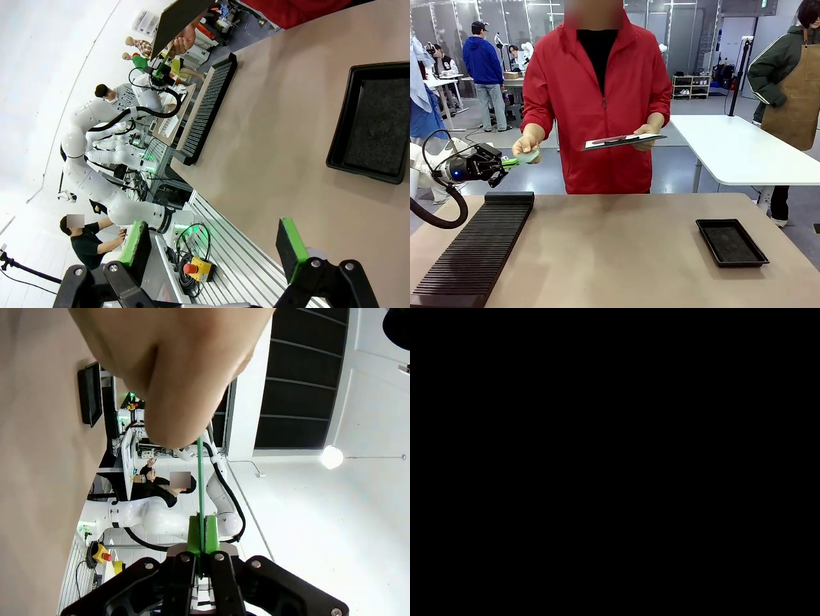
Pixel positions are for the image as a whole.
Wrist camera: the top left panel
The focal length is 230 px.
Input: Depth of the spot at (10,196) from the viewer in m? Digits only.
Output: 3.421
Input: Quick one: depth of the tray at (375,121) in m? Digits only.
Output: 0.287
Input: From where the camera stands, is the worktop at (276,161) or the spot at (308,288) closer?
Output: spot at (308,288)
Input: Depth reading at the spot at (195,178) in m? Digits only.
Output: 0.844
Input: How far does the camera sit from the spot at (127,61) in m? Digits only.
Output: 4.574
